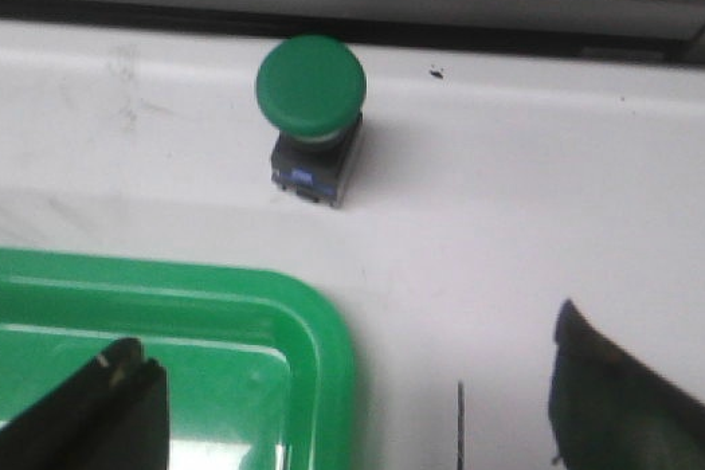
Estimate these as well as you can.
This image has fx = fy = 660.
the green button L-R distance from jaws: left 1.4 cm
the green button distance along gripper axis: 13.2 cm
